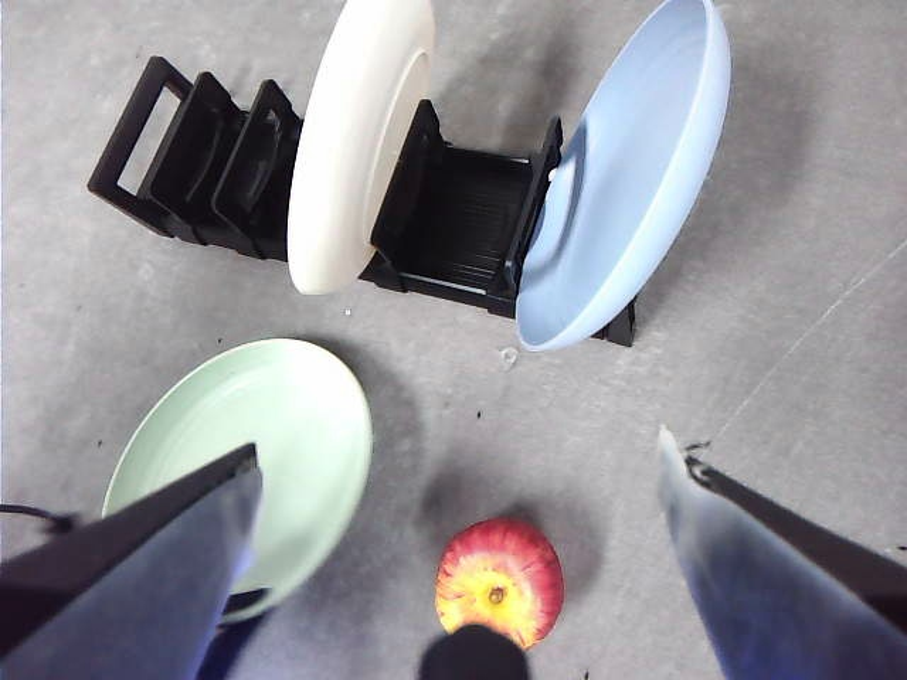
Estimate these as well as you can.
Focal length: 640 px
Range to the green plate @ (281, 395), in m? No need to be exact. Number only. 0.46
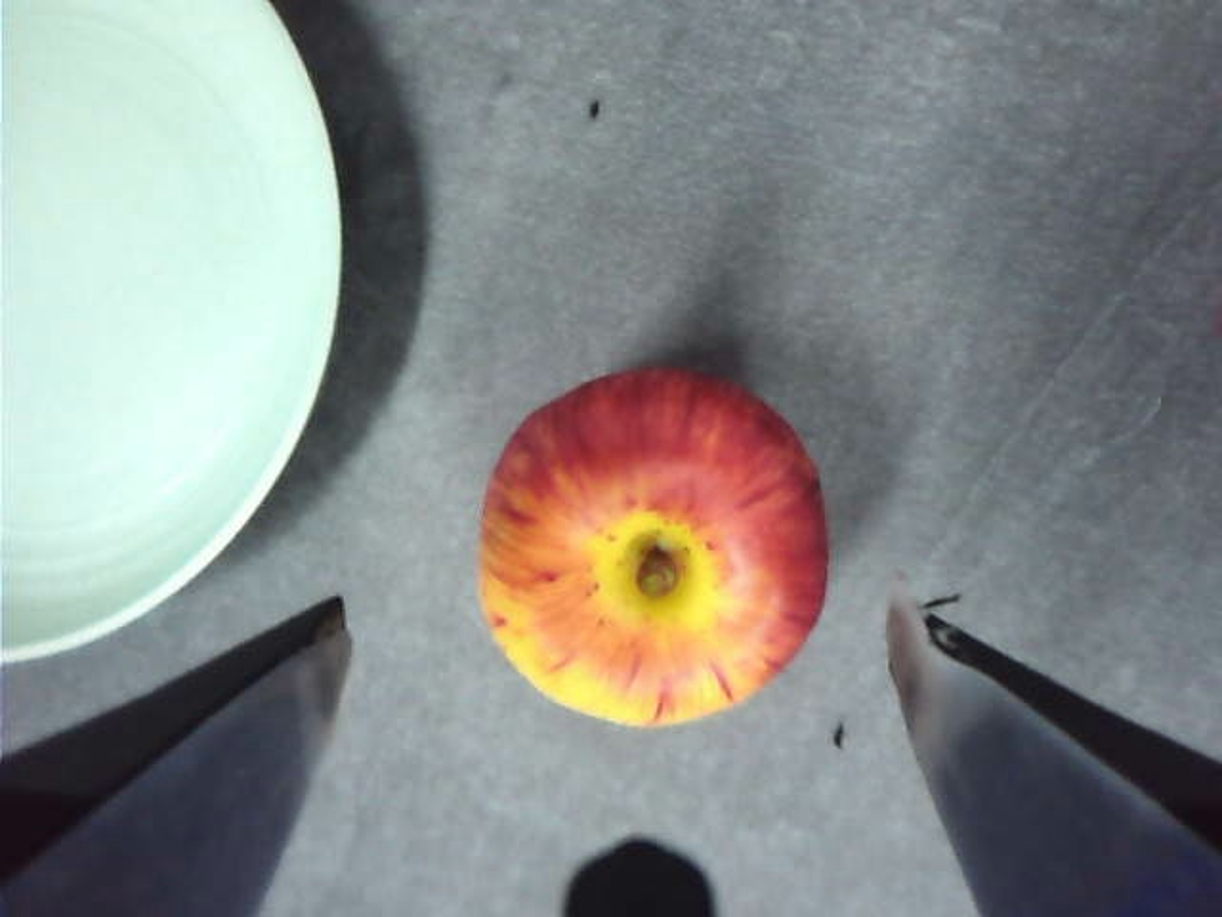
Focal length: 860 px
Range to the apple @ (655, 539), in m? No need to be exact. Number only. 0.16
